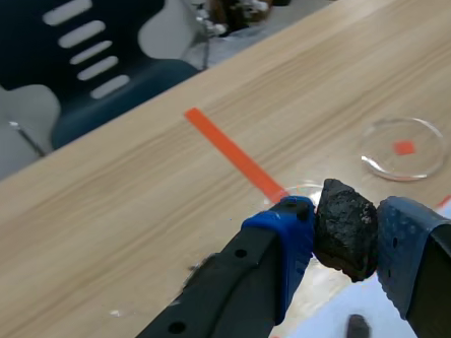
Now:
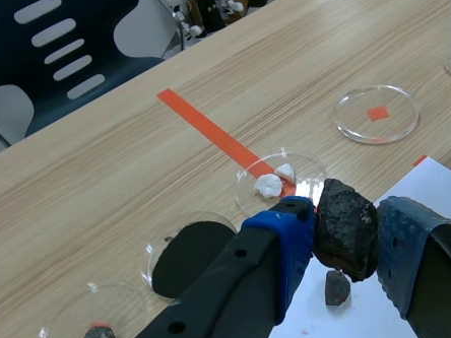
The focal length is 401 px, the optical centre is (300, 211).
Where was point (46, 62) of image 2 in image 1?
[72, 62]
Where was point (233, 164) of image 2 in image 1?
[257, 193]
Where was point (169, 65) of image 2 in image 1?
[196, 82]
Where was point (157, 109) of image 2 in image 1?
[183, 128]
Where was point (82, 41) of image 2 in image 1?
[109, 42]
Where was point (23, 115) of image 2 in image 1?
[49, 113]
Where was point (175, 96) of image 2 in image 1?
[201, 116]
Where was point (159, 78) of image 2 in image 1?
[186, 95]
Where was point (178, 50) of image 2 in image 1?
[200, 47]
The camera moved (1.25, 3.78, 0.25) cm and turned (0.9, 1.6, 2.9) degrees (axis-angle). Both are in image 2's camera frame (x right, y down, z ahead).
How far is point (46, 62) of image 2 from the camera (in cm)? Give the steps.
In image 1: (72, 62)
Lens distortion: small
Without the rotation = (72, 62) rotated by (-0.9, -1.6, -2.9) degrees = (51, 79)
Parallax in y = 79 - 62 = 17 px
Pixels from centre = 79 - 211 = -132 px
Depth = (focal length × move down - pixels from centre × move ahead) / parallax = (401 × 3.78 - (-132) × 0.25) / 17 = (1515.78 - (-33)) / 17 = 1548.78 / 17 = 91.1 cm
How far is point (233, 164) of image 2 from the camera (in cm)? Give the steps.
In image 1: (257, 193)
Lens distortion: small
Without the rotation = (257, 193) rotated by (-0.9, -1.6, -2.9) degrees = (245, 202)
Parallax in y = 202 - 164 = 38 px
Pixels from centre = 202 - 211 = -9 px
Depth = (focal length × move down - pixels from centre × move ahead) / parallax = (401 × 3.78 - (-9) × 0.25) / 38 = (1515.78 - (-2.25)) / 38 = 1518.03 / 38 = 39.9 cm
